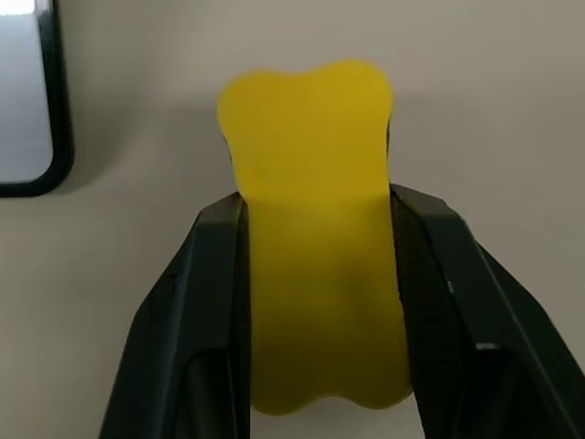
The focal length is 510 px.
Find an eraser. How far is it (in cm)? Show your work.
Pixel: (312, 227)
Edge pixels: (302, 72), (322, 397)
Span in the image = sqrt((322 - 302)^2 + (397 - 72)^2) = 326 px
Real span: about 5.8 cm
Distance from the camera = focal length * real span / span in the image = 510 * 5.8 / 326 = 9.1 cm
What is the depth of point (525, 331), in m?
0.063
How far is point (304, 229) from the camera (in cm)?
8.9
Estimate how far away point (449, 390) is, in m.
0.066
